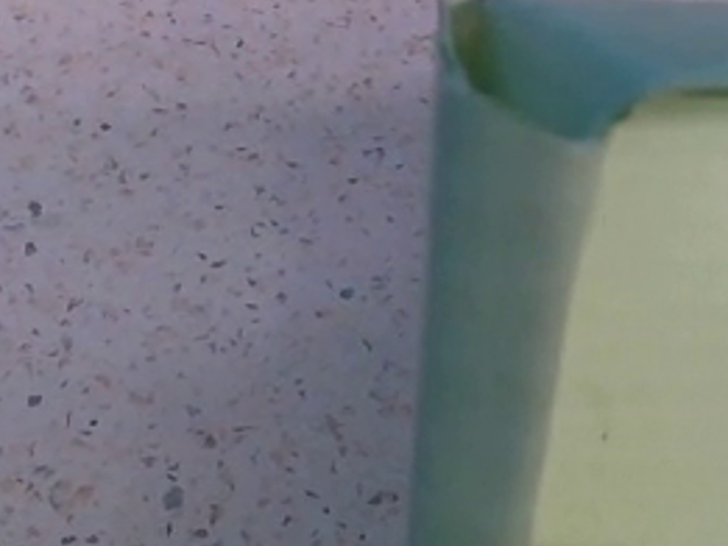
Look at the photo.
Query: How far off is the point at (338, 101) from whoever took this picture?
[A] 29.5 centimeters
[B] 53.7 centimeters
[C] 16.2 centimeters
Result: A
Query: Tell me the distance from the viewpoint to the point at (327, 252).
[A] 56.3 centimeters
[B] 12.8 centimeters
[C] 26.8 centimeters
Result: C
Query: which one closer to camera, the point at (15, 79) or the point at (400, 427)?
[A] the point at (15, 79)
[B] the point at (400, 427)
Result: B
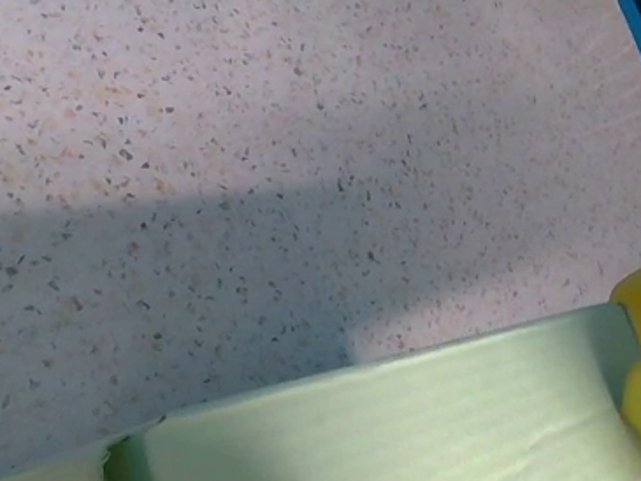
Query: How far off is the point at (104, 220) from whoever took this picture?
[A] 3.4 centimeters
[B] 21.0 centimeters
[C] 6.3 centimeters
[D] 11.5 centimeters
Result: B
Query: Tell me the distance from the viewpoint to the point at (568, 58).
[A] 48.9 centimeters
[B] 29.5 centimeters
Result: A
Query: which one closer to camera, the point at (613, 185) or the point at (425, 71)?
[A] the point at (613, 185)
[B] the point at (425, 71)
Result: B
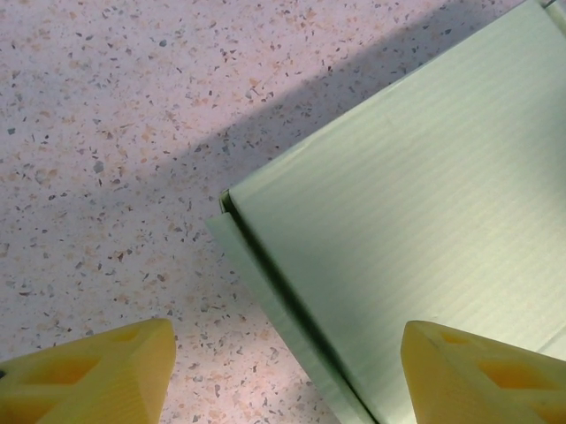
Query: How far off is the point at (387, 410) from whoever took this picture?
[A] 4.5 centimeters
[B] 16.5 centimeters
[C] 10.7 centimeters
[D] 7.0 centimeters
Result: C
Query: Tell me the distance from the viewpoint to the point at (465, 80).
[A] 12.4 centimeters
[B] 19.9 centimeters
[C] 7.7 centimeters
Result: A
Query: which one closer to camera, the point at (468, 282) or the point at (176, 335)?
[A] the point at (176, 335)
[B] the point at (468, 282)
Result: B
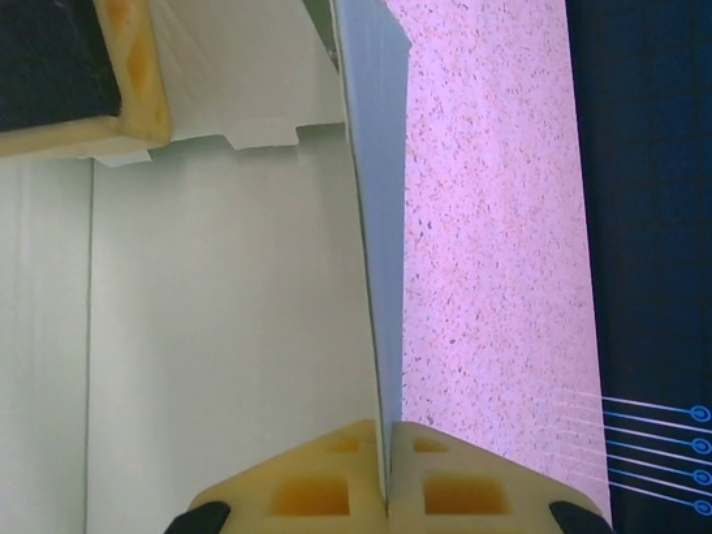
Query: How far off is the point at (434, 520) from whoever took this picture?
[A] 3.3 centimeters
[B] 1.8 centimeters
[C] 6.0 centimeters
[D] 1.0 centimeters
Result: C
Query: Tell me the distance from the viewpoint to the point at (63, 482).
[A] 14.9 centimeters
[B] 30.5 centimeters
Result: A
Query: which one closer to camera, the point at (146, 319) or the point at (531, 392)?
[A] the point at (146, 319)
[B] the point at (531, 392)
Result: A
